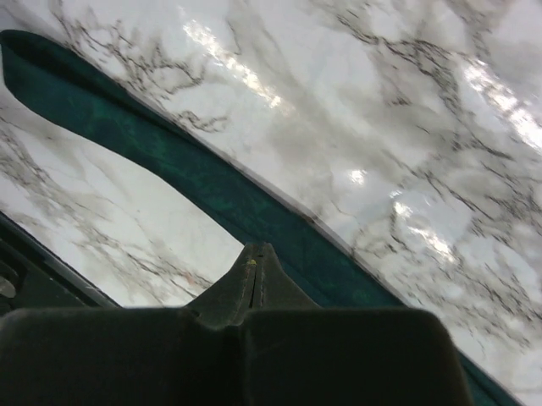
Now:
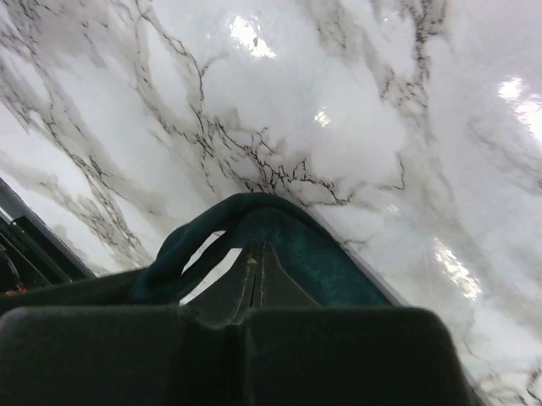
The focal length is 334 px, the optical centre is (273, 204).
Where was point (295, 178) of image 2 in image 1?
[155, 66]
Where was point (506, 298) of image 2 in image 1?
[349, 142]
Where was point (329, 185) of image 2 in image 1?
[183, 66]
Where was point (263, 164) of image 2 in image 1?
[127, 59]
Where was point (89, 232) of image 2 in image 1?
[2, 177]
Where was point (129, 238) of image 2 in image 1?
[38, 172]
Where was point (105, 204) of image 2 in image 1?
[8, 141]
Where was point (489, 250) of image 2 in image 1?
[322, 97]
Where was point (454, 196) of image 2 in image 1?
[280, 49]
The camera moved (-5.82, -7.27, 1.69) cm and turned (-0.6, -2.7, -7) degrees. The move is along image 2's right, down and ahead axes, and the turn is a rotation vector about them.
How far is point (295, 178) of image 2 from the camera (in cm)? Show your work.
Match in image 1: (155, 66)
Lens distortion: small
Corrected for the turn = (155, 66) rotated by (0.6, 2.7, 7) degrees = (190, 52)
Parallax in y = 52 - 178 = -126 px
Pixels from centre = 52 - 204 = -152 px
Depth = (focal length × move down - pixels from centre × move ahead) / parallax = (334 × (-7.27) - (-152) × 1.69) / (-126) = (-2428.18 - (-256.88)) / (-126) = -2171.3 / (-126) = 17.2 cm
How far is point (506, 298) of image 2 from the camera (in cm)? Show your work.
Match in image 1: (349, 142)
Lens distortion: small
Corrected for the turn = (349, 142) rotated by (0.6, 2.7, 7) degrees = (373, 148)
Parallax in y = 148 - 298 = -150 px
Pixels from centre = 148 - 204 = -56 px
Depth = (focal length × move down - pixels from centre × move ahead) / parallax = (334 × (-7.27) - (-56) × 1.69) / (-150) = (-2428.18 - (-94.64)) / (-150) = -2333.54 / (-150) = 15.6 cm
